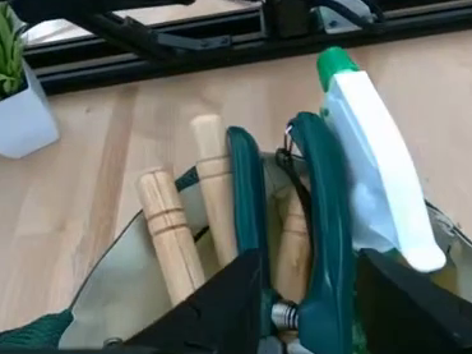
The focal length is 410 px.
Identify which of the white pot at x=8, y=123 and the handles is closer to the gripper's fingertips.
The handles
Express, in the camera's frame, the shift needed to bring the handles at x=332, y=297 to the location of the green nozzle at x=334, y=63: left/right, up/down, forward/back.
0.3 centimetres to the right, then 8.7 centimetres up, then 1.3 centimetres forward
